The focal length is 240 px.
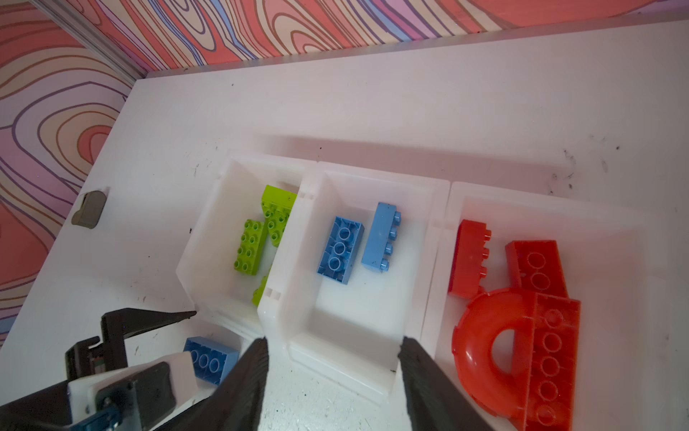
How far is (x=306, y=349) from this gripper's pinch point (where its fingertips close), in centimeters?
14.4

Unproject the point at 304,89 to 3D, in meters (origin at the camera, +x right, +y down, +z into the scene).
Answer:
(-0.044, -0.190, 0.393)

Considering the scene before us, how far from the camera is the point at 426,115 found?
309mm

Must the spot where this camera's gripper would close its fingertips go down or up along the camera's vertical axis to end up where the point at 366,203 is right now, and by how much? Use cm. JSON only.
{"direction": "up", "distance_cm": 6.1}

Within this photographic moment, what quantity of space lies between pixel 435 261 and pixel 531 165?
172 millimetres

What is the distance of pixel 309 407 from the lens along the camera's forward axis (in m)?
0.25

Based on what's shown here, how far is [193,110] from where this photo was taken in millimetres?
472

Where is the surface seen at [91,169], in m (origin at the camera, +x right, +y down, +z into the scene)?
(-0.559, -0.098, 0.563)

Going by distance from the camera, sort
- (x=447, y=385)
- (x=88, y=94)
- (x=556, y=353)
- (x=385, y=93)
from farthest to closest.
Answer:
(x=88, y=94), (x=385, y=93), (x=556, y=353), (x=447, y=385)

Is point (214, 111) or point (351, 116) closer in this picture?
point (351, 116)

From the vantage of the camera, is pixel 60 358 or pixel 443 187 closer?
pixel 443 187

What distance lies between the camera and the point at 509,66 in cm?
29.4

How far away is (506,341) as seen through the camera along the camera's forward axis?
0.20 metres

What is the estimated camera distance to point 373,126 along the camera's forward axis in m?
0.33

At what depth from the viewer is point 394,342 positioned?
0.778 feet

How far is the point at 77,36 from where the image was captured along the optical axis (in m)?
0.51

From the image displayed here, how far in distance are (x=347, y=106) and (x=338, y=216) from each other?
17.0cm

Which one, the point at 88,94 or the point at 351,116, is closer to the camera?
the point at 351,116

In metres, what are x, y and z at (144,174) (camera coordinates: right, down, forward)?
(-0.353, -0.070, 0.457)

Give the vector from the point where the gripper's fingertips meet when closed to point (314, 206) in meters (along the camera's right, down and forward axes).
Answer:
(-0.015, -0.057, 0.132)

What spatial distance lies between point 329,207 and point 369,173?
0.186 ft

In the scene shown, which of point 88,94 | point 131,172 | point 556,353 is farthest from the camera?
point 88,94

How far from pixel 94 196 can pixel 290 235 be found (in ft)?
1.54

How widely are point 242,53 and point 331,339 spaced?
514 mm

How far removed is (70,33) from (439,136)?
75.7 centimetres

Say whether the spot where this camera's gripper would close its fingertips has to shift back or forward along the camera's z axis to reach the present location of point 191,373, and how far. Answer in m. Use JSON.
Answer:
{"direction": "forward", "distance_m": 0.083}

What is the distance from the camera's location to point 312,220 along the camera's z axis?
22.7 cm
